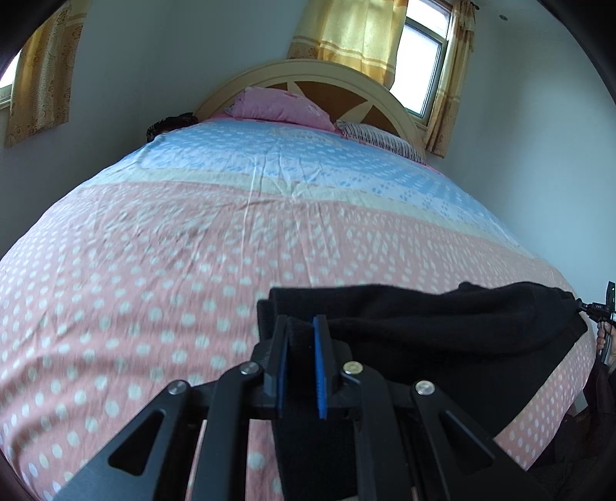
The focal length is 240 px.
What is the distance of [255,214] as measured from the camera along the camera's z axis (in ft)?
0.91

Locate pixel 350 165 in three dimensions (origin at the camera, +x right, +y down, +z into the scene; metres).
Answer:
(0.143, -0.280, 0.622)

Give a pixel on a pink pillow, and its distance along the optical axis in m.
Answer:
[277,108], 1.096 m

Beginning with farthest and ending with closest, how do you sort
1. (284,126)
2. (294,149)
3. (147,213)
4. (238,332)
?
(284,126) > (294,149) > (147,213) > (238,332)

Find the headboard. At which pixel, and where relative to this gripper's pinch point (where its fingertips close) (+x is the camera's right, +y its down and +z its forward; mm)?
[308, 77], offset (55, -1360, 1172)

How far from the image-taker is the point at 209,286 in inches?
6.77

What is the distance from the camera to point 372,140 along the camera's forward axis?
1342mm

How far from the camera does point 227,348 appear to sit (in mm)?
137

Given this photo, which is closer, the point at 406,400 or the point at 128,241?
the point at 406,400

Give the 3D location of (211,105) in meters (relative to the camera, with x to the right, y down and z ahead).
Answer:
(-0.646, -1.141, 1.344)

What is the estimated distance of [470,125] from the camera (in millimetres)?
1533

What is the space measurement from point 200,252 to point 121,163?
377 millimetres

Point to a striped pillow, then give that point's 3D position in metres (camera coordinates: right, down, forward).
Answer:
(377, 139), at (0.511, -0.823, 1.354)

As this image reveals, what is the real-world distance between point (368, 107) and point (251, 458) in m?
1.97

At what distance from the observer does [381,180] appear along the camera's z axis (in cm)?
56.3

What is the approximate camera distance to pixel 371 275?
23.4cm

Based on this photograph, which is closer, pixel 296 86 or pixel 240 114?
pixel 240 114

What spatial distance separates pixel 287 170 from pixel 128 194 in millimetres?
301

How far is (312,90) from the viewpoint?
1.37 m

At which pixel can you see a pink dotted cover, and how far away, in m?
(162, 270), 0.171 m

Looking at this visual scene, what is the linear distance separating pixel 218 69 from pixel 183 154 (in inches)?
57.41
